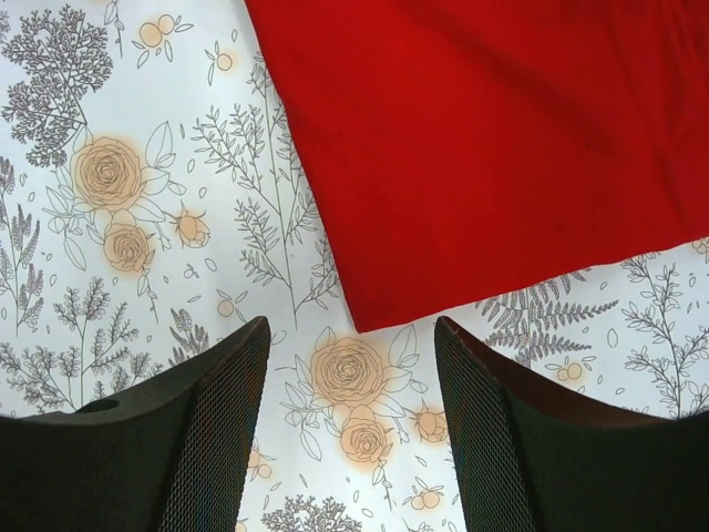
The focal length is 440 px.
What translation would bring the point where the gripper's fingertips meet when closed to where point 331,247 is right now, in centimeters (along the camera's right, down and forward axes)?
(-1.1, -3.1, 8.1)

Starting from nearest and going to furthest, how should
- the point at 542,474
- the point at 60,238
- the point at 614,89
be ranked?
the point at 542,474
the point at 614,89
the point at 60,238

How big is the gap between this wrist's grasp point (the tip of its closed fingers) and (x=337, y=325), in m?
0.092

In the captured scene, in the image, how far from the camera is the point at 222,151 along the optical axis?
0.233 m

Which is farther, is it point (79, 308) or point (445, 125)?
point (79, 308)

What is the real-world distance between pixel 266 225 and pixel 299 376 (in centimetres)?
8.6

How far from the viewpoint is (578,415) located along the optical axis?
0.226 ft

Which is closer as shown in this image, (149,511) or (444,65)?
(149,511)

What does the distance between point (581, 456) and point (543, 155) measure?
0.198 m

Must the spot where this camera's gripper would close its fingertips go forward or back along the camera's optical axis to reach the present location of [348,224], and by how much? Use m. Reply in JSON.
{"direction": "forward", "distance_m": 0.078}

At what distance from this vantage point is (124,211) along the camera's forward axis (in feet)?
0.785

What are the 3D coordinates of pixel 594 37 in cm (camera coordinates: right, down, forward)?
(11.6, -11.3, 20.8)

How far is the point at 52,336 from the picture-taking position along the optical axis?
24.9 centimetres

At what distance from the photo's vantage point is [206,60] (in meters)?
0.228

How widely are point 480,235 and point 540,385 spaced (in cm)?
14.6

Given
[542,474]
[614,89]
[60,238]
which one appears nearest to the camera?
[542,474]

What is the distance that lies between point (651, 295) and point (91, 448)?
0.262m

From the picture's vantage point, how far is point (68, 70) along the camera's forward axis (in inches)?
9.14

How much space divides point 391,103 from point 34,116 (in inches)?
7.66

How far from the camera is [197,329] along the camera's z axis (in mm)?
245

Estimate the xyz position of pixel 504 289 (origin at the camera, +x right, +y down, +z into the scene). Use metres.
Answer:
(0.079, 0.010, 0.229)

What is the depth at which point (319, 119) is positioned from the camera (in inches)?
8.81

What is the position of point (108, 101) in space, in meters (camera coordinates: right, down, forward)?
(-0.134, -0.092, 0.233)

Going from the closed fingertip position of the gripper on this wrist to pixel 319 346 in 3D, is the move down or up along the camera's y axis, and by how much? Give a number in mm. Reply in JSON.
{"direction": "down", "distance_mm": 23}

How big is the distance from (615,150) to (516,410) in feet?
0.640

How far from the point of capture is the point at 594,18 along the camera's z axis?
0.207 m
